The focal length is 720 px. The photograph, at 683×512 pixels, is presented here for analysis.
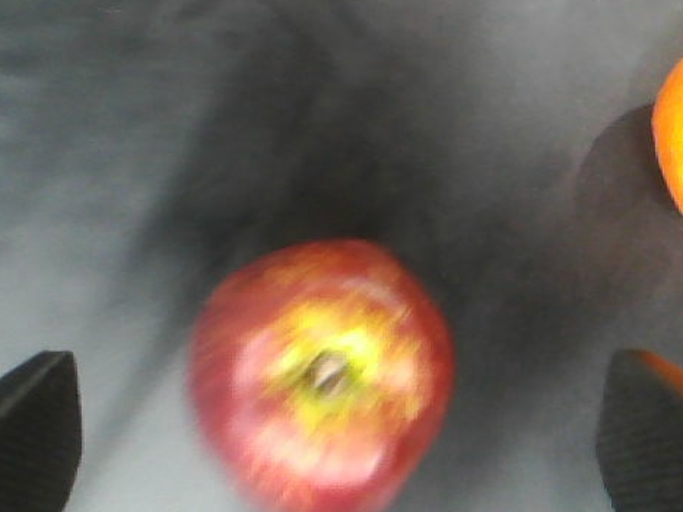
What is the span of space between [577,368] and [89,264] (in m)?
0.17

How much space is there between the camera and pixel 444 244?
9.90 inches

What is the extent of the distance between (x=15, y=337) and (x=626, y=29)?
0.24m

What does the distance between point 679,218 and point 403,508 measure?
0.452 ft

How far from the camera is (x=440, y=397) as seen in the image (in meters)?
0.18

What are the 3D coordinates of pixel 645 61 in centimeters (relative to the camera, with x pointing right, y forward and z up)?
(11.2, 26.5, 7.2)

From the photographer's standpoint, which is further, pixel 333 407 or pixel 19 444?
pixel 333 407

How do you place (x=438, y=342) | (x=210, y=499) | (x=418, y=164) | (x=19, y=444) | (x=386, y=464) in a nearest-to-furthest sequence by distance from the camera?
(x=19, y=444)
(x=386, y=464)
(x=438, y=342)
(x=210, y=499)
(x=418, y=164)

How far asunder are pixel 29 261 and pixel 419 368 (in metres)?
0.14

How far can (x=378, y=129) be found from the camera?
0.844 ft

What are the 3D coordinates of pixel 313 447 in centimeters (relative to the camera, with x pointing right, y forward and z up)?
(-0.6, 16.4, -4.3)

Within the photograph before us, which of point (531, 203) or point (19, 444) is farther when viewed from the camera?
point (531, 203)

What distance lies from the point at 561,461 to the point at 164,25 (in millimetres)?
204

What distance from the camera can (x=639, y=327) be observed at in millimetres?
249

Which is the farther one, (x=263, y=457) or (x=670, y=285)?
(x=670, y=285)

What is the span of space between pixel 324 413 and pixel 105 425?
0.10 metres

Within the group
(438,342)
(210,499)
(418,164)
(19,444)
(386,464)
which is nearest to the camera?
(19,444)

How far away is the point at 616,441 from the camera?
4.61 inches

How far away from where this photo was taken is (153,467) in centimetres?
23.6

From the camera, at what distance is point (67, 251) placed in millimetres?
245

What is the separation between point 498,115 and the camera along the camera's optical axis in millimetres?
260

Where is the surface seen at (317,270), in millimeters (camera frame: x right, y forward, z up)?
(-6, 194, -4)

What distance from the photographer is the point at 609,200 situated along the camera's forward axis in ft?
0.84
